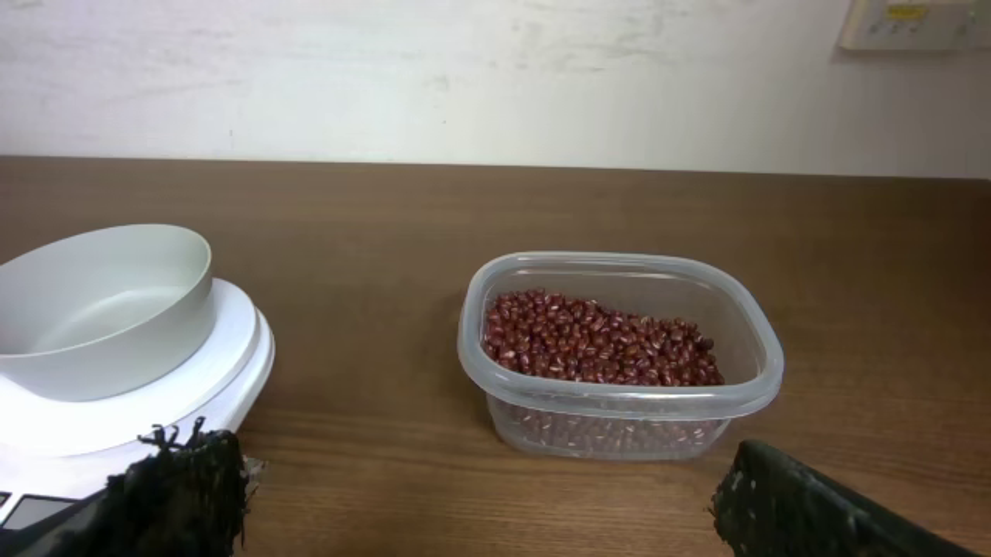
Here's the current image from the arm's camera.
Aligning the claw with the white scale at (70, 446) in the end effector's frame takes 21 cm to the left and 11 cm down.
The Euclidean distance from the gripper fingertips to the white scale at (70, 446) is 27 cm.
